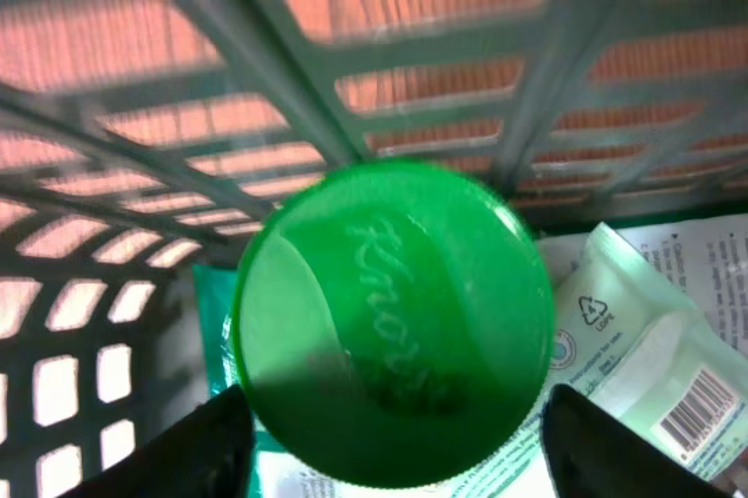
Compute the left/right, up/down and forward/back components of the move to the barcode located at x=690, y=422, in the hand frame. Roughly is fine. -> 10 cm right, 4 cm down and 4 cm forward to reach the barcode located at x=690, y=422.
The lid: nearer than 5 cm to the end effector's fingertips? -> yes
